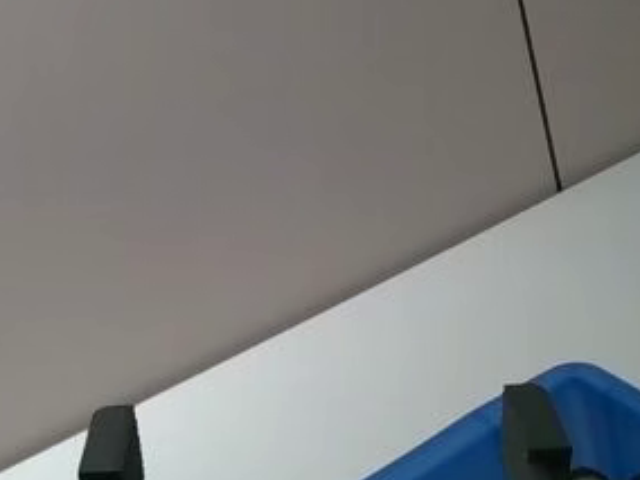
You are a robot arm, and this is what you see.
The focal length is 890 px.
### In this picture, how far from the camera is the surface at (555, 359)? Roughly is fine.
Roughly 51 centimetres.

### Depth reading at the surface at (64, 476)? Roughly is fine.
Depth: 54 centimetres.

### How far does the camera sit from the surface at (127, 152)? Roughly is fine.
Depth: 54 centimetres.

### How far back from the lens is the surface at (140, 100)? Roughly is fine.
It's roughly 54 centimetres from the lens.

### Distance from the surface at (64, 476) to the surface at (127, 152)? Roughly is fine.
Straight line: 20 centimetres.

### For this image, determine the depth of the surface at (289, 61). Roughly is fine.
Its depth is about 57 centimetres.

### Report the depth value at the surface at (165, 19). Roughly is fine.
Roughly 53 centimetres from the viewpoint.

